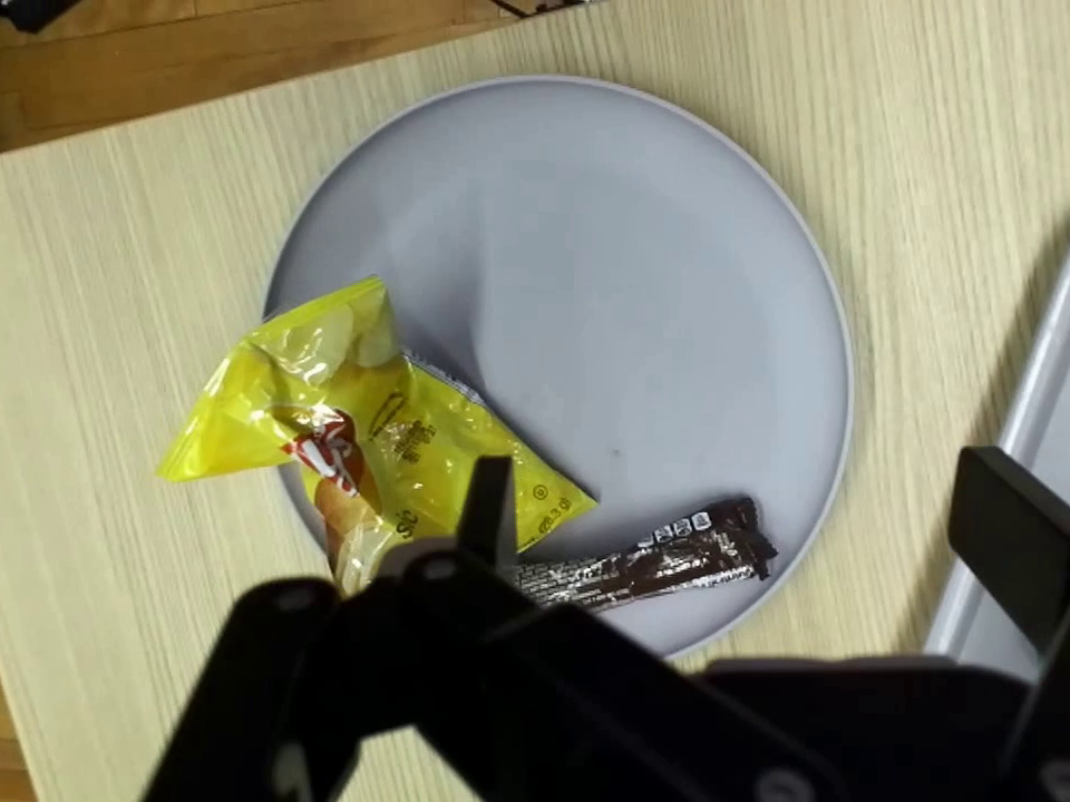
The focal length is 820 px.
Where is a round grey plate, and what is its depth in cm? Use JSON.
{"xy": [581, 237], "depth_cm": 35.6}
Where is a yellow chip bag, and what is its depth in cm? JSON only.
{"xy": [319, 399], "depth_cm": 32.4}
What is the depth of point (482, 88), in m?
0.346
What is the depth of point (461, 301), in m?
0.371
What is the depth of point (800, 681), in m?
0.096
